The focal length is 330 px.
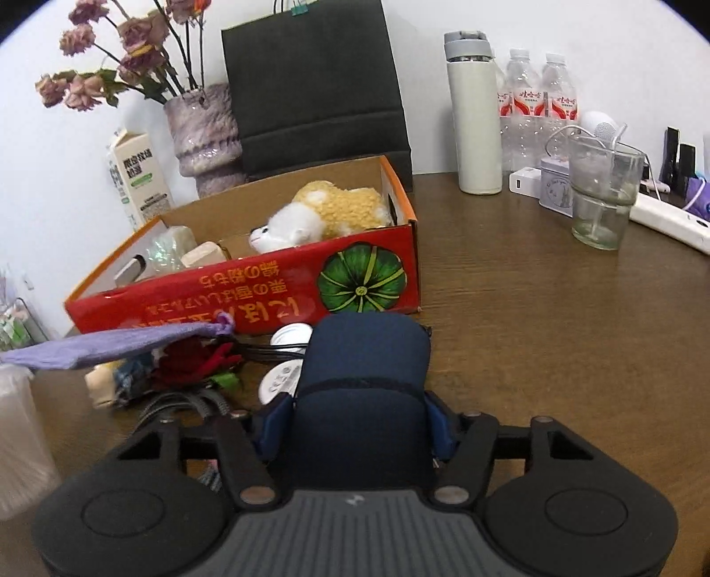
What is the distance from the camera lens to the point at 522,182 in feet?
1.26

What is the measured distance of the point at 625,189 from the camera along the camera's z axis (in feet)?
0.71

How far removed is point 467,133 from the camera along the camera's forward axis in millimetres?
362

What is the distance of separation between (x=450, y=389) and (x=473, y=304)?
8.2 cm

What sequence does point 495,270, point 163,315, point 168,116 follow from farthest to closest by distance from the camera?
1. point 168,116
2. point 495,270
3. point 163,315

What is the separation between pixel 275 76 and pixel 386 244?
378mm

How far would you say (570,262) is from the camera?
0.836 ft

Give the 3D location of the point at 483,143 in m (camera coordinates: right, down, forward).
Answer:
(0.165, -0.229, 0.362)

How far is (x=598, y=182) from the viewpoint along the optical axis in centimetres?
22.9

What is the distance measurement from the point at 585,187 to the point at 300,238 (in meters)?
0.28

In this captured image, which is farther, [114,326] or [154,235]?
[154,235]

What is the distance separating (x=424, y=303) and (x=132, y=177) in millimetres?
480

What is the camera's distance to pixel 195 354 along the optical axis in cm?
18.9

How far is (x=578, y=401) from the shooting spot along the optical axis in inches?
5.95

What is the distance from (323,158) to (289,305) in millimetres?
319

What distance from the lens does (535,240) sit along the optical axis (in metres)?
0.29

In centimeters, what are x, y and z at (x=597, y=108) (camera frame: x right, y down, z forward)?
(43.6, -38.3, 38.3)

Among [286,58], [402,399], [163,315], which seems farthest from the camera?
[286,58]

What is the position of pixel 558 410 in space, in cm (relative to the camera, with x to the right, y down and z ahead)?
(11.0, 5.0, 15.1)

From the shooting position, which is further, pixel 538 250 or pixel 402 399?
pixel 538 250

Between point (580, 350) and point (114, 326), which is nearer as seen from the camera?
point (580, 350)

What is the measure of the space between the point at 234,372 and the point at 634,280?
346 millimetres

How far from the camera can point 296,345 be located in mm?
217
